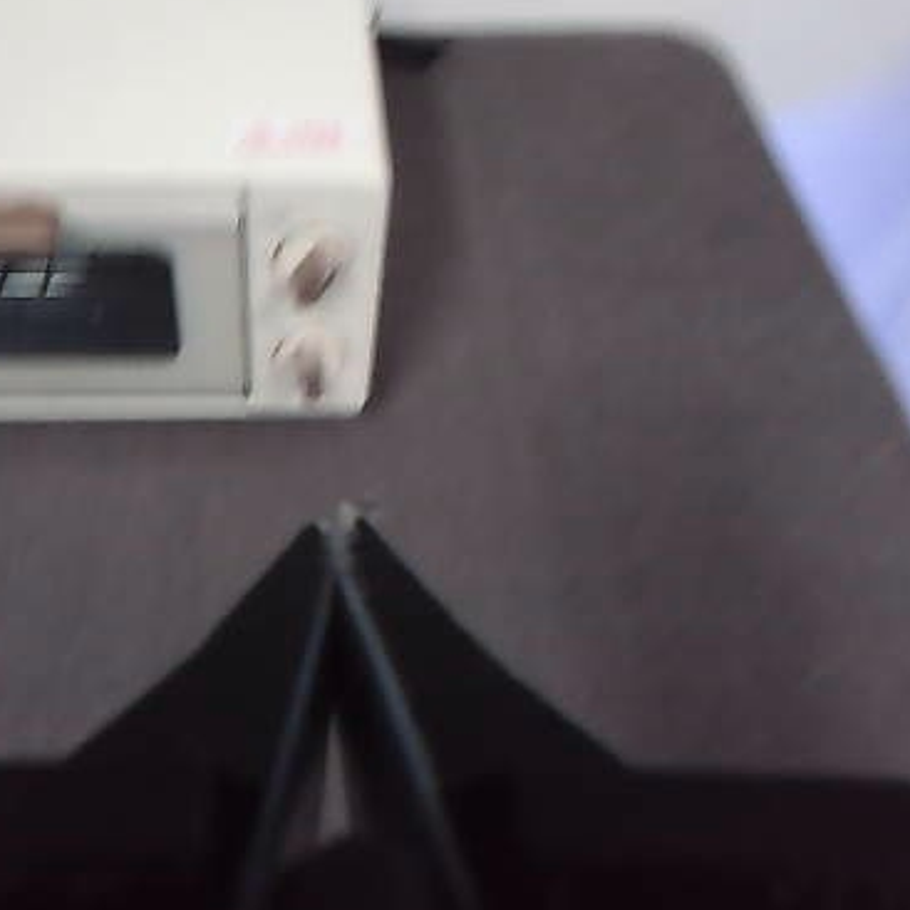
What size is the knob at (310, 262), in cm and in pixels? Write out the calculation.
Physical size ≈ 2.9 cm
Opposite edges: (287, 239), (331, 283)
Apparent size = sqrt((331 - 287)^2 + (283 - 239)^2) = 62 px
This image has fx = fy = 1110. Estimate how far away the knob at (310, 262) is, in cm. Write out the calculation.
Distance from the camera = focal length * physical size / apparent size = 1110 * 2.9 / 62 = 51.9 cm
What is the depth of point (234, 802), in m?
0.066
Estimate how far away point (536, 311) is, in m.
0.718
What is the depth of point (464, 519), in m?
0.615
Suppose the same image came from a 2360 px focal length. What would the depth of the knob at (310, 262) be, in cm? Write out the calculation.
Distance from the camera = focal length * physical size / apparent size = 2360 * 2.9 / 62 = 110.4 cm
